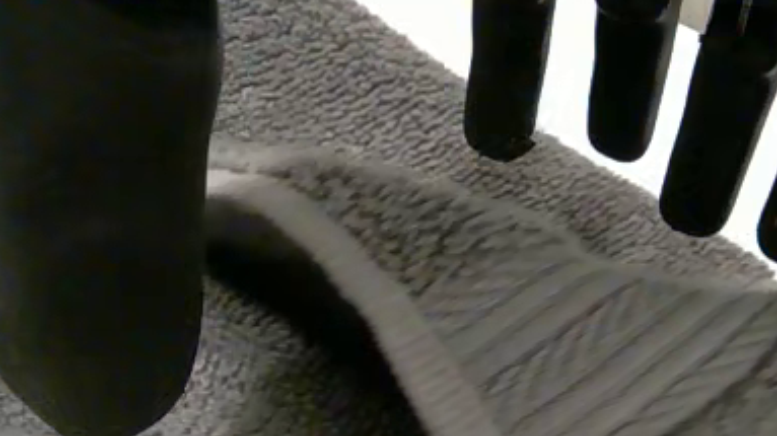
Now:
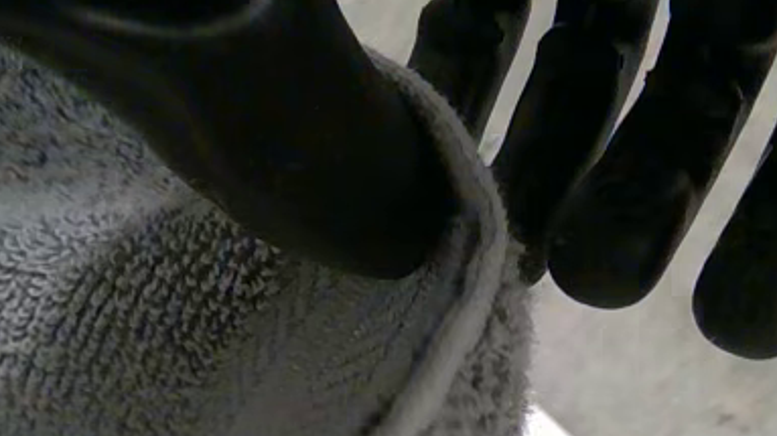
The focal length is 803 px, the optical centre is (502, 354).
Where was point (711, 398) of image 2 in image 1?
out of view
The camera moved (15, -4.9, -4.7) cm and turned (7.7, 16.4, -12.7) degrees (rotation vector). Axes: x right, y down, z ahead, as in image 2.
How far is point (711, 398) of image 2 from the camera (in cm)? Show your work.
In image 1: out of view, so can't triangulate
Estimated depth ~ 68.7 cm
